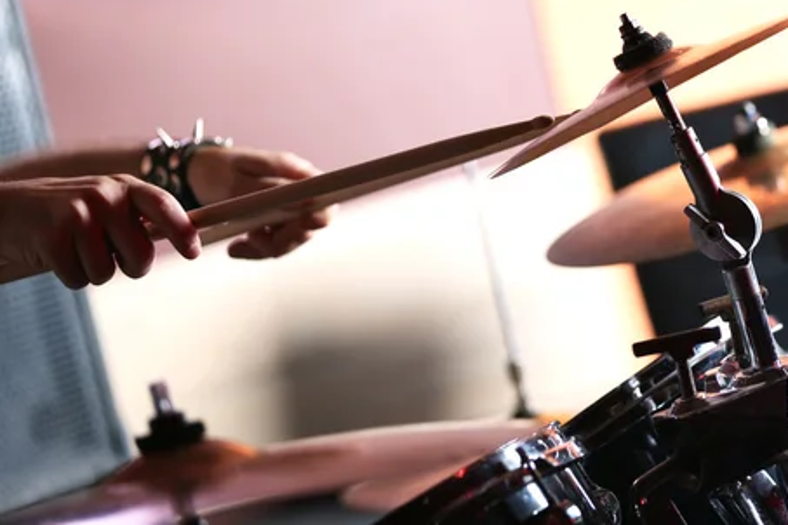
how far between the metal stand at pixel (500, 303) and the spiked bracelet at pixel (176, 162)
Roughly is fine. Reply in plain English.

Taking depth into account, the metal stand at pixel (500, 303) and the spiked bracelet at pixel (176, 162) are 0.9 metres apart.

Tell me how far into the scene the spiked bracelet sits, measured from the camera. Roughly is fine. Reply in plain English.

The photo places the spiked bracelet at a depth of 1.8 metres.

